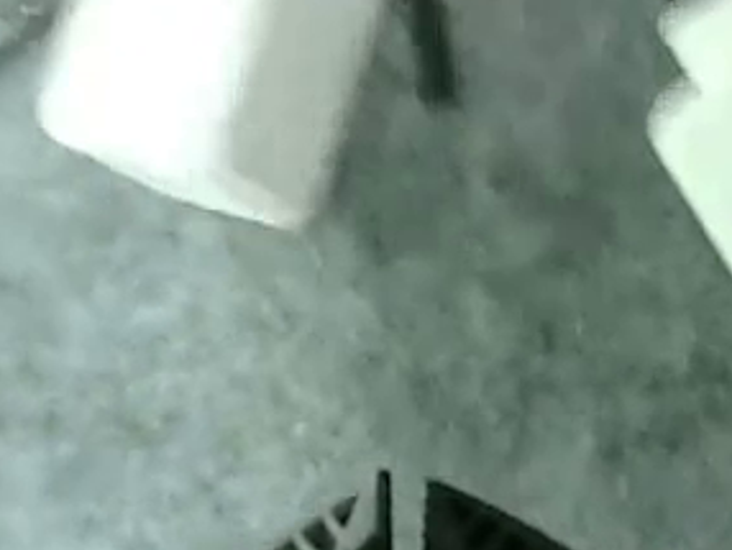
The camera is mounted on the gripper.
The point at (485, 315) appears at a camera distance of 0.146 m.
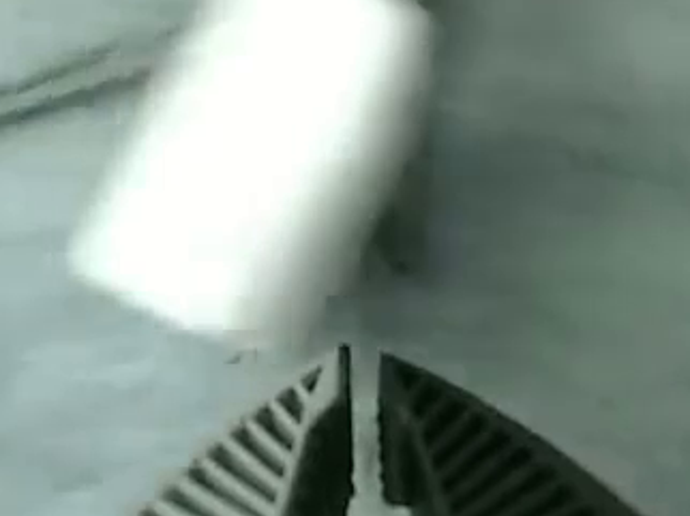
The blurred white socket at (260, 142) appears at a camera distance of 0.120 m.
